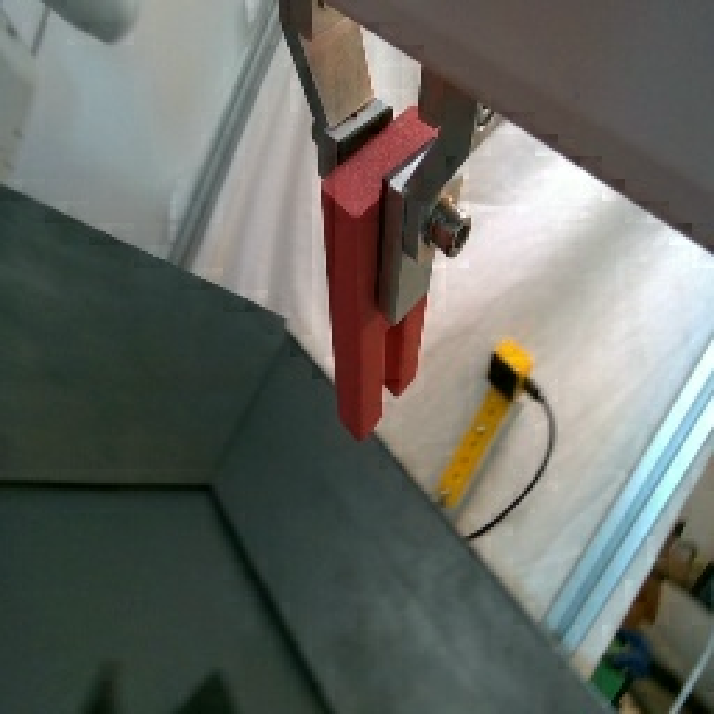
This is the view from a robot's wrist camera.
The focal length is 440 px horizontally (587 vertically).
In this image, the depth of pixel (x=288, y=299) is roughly 824 millimetres.
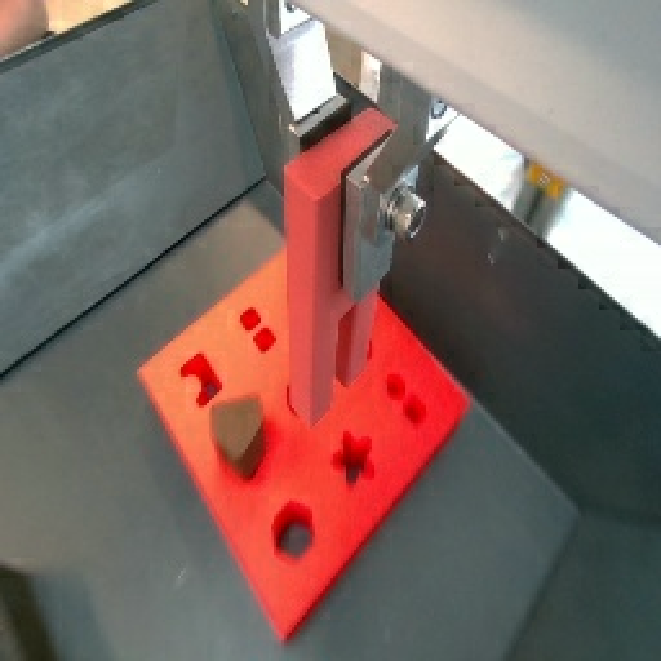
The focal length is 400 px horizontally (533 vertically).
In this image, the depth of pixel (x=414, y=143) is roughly 107 millimetres.
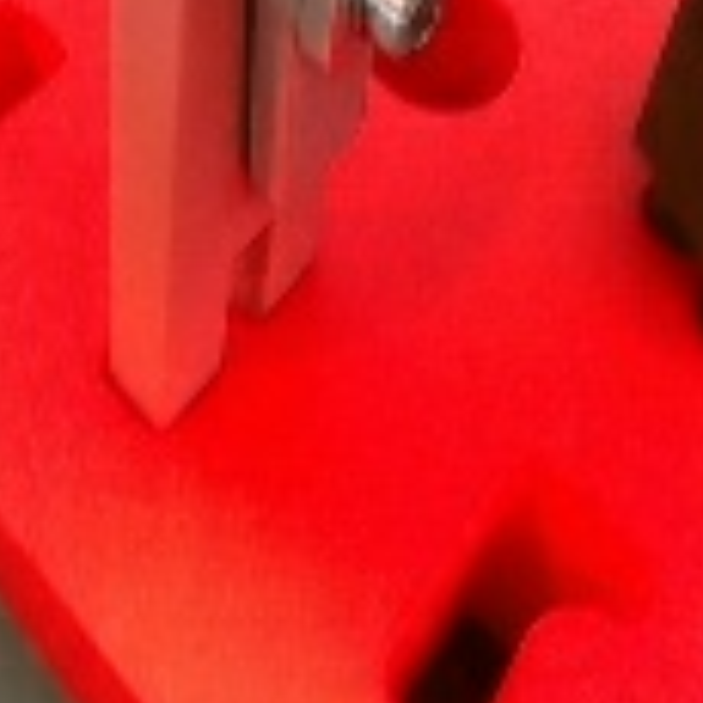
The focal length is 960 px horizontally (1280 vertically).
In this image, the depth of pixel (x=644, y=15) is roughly 222 millimetres.
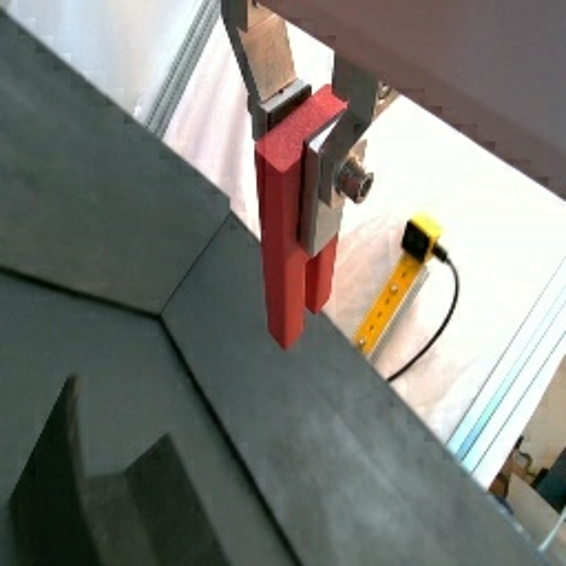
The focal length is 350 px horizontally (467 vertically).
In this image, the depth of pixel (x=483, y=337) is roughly 495 millimetres.
